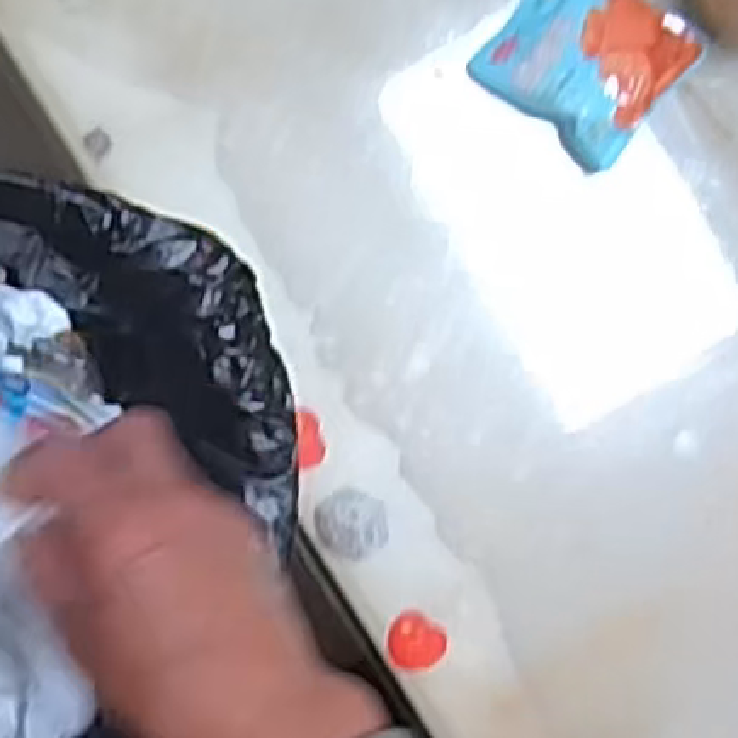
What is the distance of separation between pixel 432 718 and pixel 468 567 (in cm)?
9.0

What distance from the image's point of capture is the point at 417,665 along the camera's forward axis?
2.291 feet

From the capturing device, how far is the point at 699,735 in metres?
0.717

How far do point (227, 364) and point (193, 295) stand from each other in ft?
0.107

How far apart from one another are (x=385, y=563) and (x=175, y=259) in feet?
0.899

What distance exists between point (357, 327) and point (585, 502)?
16.8 centimetres

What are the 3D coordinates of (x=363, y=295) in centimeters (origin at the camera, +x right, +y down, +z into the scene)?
(-0.3, -4.2, 68.1)

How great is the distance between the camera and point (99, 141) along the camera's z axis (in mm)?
669

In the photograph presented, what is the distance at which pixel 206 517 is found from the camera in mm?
421

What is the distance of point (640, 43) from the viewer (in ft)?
2.190

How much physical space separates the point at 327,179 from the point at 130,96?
0.391 feet

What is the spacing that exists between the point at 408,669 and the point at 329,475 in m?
0.122

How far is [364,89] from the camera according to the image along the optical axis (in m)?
0.669

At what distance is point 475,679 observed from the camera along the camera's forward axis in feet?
2.305

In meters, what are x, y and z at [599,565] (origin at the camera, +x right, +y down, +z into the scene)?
(0.135, 0.114, 0.704)

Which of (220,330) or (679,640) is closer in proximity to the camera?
(220,330)

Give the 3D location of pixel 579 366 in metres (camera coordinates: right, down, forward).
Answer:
(0.411, -0.006, 2.346)

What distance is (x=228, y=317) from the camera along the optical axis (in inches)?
19.60

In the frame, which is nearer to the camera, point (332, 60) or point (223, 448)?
point (223, 448)

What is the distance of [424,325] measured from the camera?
684mm
